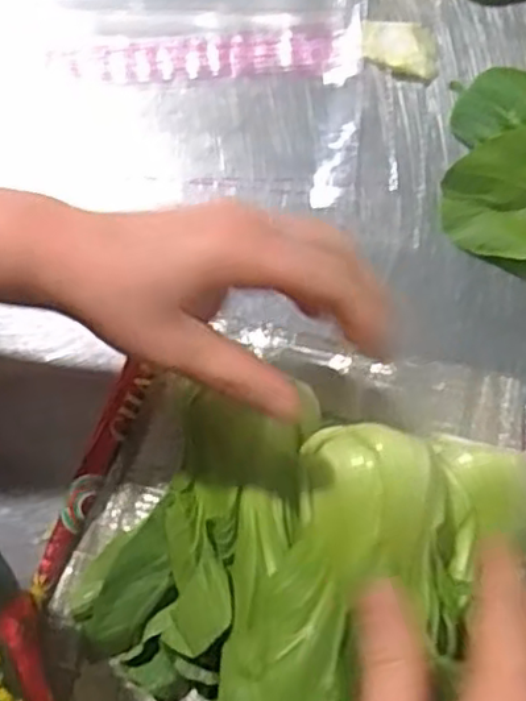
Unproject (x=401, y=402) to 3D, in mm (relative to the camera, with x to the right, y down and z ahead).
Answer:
(72, 26, 450)

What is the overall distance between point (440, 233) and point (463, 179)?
3.2cm

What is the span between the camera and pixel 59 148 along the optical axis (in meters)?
0.48

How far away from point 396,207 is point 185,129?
129 millimetres

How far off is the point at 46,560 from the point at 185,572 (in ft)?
0.25

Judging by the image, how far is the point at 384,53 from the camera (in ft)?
1.59

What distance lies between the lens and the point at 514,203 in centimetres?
46.5

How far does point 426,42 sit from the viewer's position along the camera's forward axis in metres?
0.49

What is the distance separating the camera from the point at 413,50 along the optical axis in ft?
1.60

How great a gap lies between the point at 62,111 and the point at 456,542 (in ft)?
1.05

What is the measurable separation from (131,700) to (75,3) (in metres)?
0.38

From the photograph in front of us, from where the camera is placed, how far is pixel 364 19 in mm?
489

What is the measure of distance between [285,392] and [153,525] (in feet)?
0.40

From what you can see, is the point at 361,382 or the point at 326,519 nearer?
the point at 326,519

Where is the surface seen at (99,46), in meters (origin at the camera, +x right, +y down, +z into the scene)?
(-0.097, -0.181, 0.481)

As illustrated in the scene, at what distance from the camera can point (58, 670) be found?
0.41 meters

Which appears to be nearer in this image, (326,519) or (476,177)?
(326,519)

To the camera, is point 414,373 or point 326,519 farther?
point 414,373

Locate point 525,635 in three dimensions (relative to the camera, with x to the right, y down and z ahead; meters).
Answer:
(0.087, 0.095, 0.296)

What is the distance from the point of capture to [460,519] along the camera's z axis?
38.6 cm

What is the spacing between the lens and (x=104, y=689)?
0.41 metres
